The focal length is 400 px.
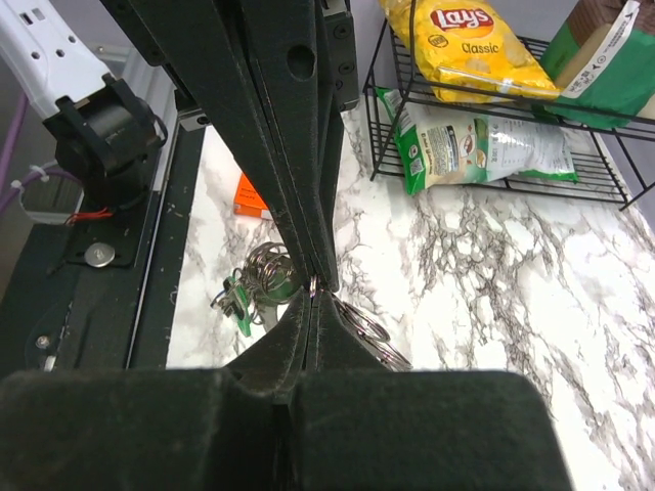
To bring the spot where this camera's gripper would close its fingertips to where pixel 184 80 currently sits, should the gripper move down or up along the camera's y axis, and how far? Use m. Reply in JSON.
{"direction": "up", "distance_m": 0.067}

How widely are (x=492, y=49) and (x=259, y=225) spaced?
14.26 inches

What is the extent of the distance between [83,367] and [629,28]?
638 mm

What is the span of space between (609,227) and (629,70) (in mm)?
273

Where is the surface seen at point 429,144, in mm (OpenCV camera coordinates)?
(128, -133, 520)

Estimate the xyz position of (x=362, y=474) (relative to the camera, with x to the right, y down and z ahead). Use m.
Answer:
(0.002, 0.016, 0.029)

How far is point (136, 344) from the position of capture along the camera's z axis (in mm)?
403

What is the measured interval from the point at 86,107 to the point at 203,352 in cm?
25.5

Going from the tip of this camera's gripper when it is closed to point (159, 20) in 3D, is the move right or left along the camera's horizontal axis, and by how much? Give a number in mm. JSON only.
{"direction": "left", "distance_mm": 38}

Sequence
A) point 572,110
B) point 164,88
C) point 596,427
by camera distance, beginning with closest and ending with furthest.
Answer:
1. point 596,427
2. point 572,110
3. point 164,88

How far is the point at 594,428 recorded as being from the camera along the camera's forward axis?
0.447 metres

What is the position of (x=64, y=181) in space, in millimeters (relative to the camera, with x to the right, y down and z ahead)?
(-319, -80, 478)

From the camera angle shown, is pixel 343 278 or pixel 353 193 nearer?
pixel 343 278

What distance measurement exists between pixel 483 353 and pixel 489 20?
1.376 ft

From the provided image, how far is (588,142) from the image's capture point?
0.721m

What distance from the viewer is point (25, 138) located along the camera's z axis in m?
0.498

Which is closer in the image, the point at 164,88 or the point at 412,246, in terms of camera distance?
the point at 412,246

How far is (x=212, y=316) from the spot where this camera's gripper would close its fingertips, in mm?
311

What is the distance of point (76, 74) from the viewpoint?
13.80 inches

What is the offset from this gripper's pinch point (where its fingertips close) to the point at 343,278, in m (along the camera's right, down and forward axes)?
(0.022, 0.018, 0.337)

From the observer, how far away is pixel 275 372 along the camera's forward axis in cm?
7.6

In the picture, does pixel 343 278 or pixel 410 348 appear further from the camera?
pixel 343 278

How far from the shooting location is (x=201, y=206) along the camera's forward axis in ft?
1.640

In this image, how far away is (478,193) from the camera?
0.607 meters

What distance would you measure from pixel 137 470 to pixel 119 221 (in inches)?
19.29

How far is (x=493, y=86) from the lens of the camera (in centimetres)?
45.2

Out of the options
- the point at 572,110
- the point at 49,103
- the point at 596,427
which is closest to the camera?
the point at 49,103
